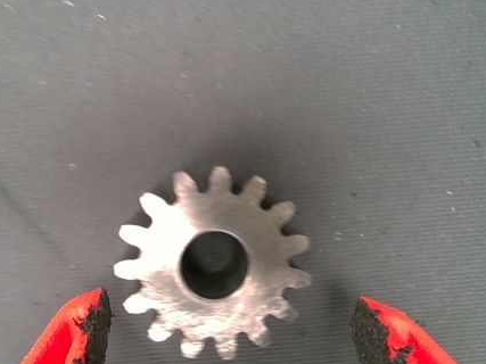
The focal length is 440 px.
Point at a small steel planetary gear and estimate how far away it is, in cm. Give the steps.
Pixel: (224, 303)
Opposite edges: (115, 269), (289, 259)
Apparent size = sqrt((289 - 115)^2 + (269 - 259)^2) = 174 px
Real size: about 4.4 cm
Depth = focal length * real size / apparent size = 440 * 4.4 / 174 = 11.1 cm
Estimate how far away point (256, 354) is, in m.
0.116
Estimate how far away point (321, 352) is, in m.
0.117
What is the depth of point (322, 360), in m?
0.117
